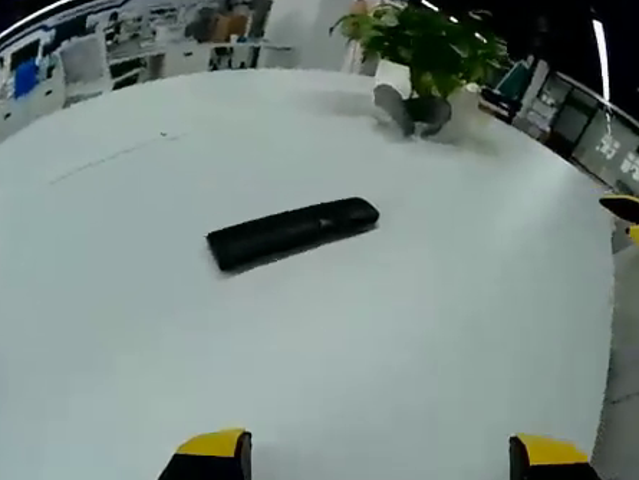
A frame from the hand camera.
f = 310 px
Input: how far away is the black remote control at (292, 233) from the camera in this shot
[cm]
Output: 23.6
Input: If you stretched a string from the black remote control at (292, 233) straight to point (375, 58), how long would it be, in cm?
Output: 55.1
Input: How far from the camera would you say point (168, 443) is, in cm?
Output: 11.7
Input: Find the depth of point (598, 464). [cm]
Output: 10.9
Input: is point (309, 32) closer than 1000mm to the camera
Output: no
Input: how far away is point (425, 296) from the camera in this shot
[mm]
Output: 221
